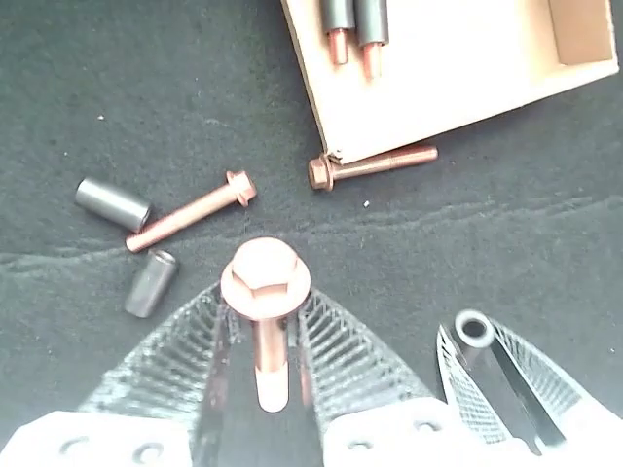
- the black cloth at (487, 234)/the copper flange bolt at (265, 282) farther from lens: The black cloth.
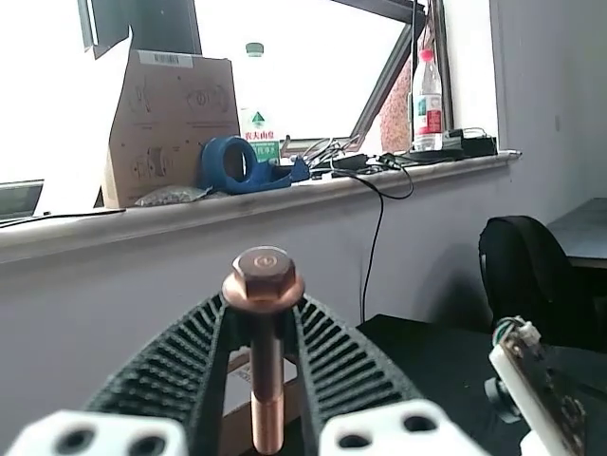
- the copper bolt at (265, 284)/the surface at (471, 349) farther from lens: The surface at (471, 349).
